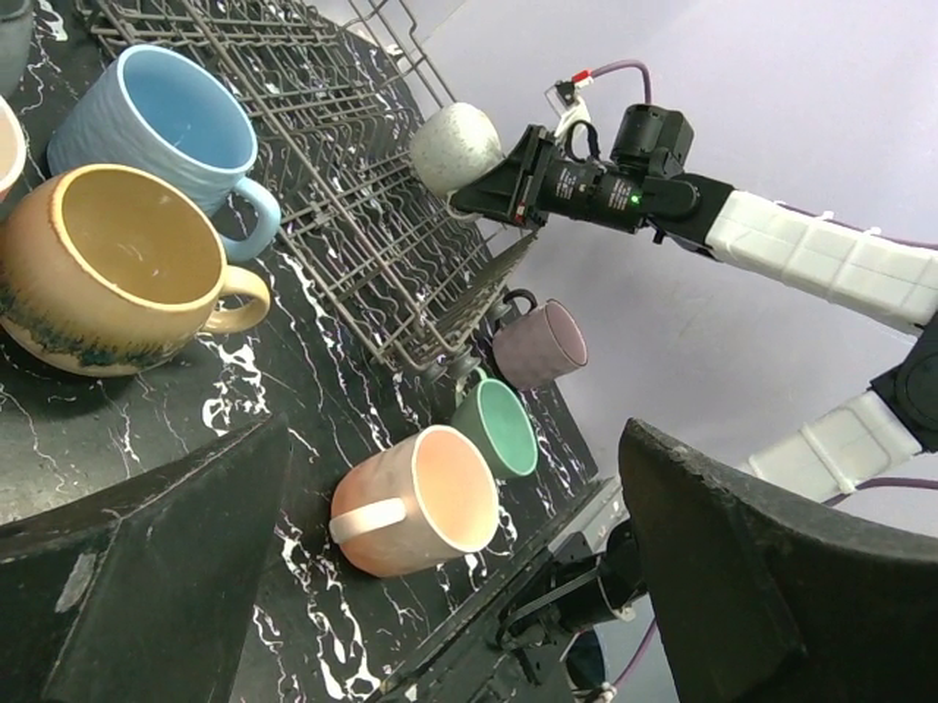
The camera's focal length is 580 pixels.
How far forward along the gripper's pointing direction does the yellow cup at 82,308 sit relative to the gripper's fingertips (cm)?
9.6 centimetres more.

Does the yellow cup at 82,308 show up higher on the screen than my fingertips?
Yes.

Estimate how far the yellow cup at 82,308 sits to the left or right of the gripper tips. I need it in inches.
Looks like 6.5 inches left.

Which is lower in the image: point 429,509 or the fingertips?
In the image, point 429,509 appears lower than the fingertips.

